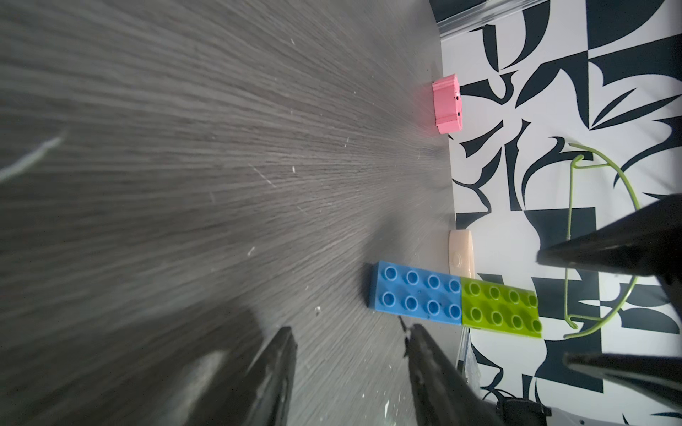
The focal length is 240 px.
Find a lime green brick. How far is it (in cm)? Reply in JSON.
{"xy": [498, 308], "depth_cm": 15.8}
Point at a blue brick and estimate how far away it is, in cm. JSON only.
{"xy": [408, 290], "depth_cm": 15.4}
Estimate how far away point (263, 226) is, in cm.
9.9
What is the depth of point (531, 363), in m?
0.64
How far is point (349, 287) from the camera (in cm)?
15.6
